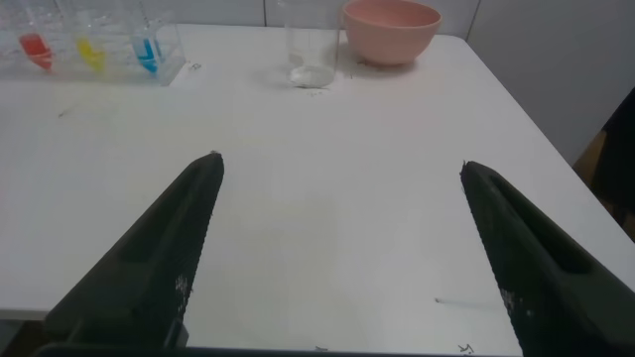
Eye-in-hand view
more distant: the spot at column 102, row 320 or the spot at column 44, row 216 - The spot at column 44, row 216
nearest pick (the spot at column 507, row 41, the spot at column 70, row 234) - The spot at column 70, row 234
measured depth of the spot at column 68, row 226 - 26.7 cm
